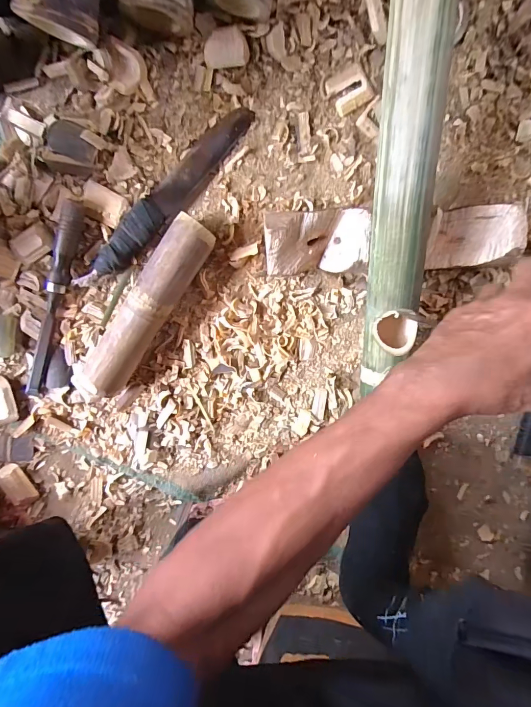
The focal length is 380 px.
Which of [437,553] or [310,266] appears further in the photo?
[437,553]

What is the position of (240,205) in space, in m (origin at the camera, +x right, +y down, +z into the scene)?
(-0.031, -0.182, 0.461)

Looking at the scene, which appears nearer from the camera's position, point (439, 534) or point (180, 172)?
point (180, 172)

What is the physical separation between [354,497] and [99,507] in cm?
41.3

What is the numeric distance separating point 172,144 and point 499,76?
1.288 feet

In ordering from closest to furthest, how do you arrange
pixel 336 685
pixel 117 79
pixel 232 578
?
pixel 232 578 < pixel 336 685 < pixel 117 79

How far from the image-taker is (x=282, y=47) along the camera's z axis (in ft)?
1.410

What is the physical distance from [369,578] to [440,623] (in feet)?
0.440

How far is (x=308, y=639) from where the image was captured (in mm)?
506

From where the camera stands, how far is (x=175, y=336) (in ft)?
1.592

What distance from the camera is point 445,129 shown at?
456 millimetres

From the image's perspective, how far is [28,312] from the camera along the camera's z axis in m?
0.460

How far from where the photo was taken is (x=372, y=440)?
0.252 meters

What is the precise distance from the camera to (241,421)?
0.505m

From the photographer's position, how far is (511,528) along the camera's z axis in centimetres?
54.8

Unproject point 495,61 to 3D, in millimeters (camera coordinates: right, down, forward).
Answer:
(268, -340, 438)

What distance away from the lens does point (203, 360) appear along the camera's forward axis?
487 mm

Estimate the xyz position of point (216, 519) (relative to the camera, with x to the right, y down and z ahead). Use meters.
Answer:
(-0.032, 0.110, 0.250)

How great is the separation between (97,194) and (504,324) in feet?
1.460

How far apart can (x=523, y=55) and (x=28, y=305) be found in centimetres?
66.1

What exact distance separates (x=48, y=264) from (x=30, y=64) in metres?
0.218

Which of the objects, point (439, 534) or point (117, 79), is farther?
point (439, 534)

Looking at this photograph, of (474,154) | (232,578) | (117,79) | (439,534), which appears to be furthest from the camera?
(439,534)
